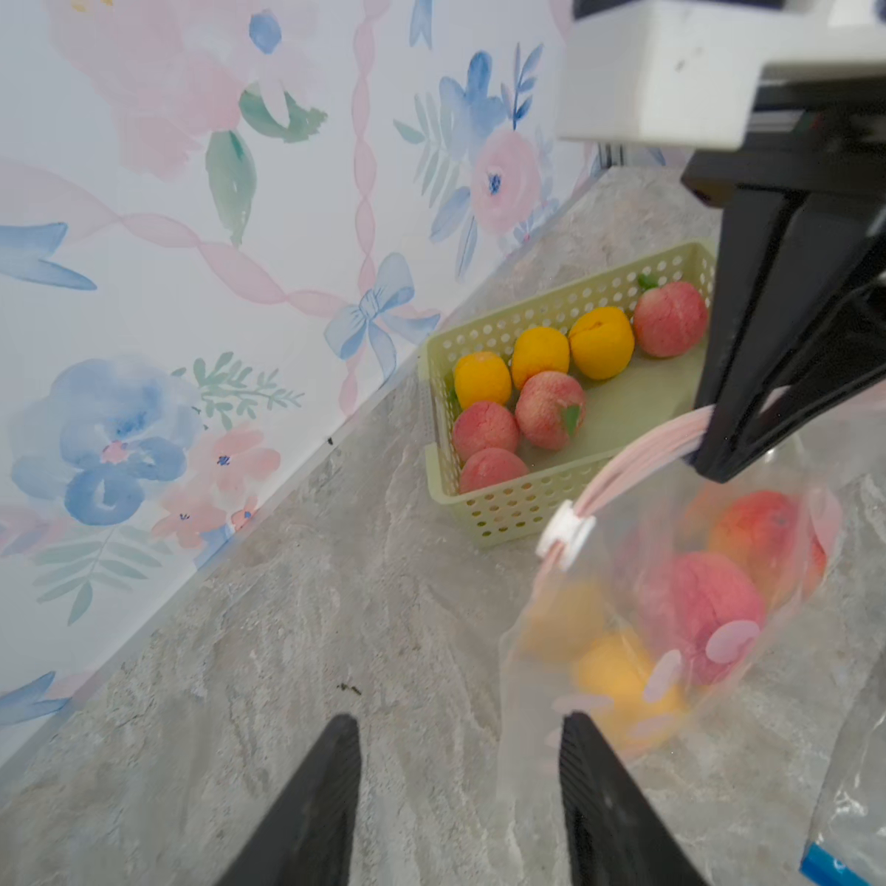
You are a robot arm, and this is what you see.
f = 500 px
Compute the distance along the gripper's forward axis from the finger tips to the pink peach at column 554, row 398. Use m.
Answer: 0.346
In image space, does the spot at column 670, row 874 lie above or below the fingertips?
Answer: Below.
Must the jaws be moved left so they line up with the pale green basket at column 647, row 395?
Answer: No.
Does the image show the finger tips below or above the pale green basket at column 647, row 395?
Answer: Below.
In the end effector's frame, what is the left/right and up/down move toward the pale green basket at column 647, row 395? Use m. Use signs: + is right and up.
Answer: [0.180, -0.085]
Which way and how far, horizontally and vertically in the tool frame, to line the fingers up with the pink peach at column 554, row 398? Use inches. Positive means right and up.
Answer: [3.2, -2.8]
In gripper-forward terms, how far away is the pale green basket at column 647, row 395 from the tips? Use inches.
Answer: 15.3
